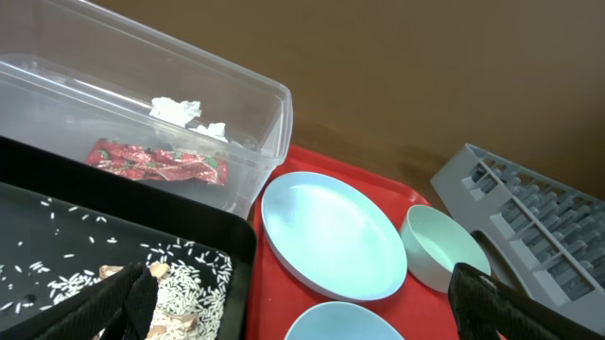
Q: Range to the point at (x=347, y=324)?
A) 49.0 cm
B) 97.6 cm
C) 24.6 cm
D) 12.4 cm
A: C
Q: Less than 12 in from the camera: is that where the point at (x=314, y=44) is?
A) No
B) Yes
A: A
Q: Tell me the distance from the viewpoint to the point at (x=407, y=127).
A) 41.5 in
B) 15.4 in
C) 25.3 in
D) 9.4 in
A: C
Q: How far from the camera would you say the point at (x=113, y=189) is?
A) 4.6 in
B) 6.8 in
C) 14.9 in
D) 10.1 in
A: D
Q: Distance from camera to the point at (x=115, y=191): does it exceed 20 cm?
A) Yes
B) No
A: A
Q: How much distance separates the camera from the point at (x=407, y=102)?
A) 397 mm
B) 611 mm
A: B
